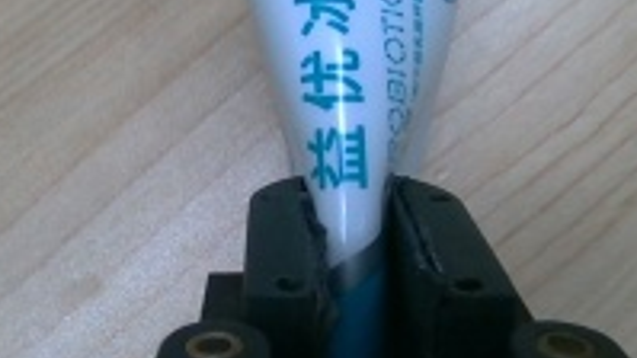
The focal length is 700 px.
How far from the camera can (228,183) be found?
0.447ft

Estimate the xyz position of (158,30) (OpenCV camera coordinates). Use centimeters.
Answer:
(-3.3, -3.0, 14.1)

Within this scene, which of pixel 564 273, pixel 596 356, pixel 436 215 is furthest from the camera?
pixel 564 273

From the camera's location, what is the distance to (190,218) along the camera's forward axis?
0.444 feet

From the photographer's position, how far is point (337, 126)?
0.302ft

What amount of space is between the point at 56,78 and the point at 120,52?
0.014 meters

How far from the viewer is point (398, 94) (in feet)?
0.309

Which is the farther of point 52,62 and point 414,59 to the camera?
point 52,62

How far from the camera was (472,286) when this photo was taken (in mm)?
78

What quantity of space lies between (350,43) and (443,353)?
0.041 m

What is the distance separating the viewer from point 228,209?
135mm

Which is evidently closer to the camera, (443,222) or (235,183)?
(443,222)

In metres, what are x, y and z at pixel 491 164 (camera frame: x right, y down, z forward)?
(0.033, -0.003, 0.135)

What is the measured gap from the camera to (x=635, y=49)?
13.7cm

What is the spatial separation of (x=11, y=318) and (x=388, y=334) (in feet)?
0.268

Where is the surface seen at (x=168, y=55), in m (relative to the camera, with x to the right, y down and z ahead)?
(-0.031, -0.025, 0.140)

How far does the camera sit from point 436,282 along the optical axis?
7.7 centimetres

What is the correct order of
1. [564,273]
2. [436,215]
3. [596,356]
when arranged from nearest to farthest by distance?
[596,356] < [436,215] < [564,273]

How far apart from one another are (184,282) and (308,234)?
53 millimetres

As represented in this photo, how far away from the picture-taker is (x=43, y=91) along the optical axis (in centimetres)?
13.9

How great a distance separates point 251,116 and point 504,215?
52mm

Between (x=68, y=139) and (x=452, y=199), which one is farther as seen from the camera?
(x=68, y=139)

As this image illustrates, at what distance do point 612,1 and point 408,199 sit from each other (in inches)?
2.86
